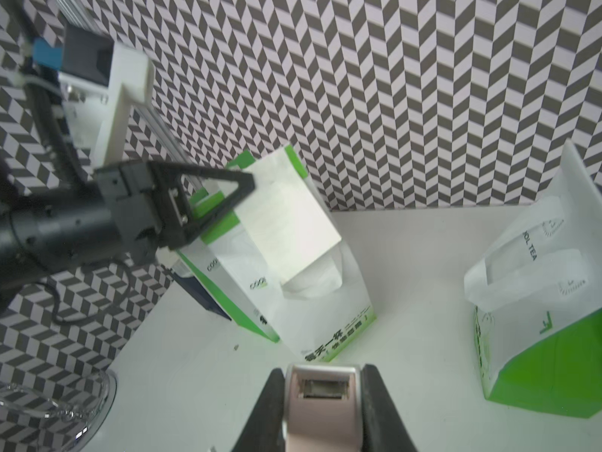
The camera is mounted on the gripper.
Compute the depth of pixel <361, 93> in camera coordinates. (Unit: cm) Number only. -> 46.4
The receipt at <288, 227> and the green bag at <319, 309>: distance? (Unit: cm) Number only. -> 12.9
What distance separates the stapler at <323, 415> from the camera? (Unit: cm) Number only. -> 6.3
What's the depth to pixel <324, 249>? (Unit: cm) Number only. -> 24.3
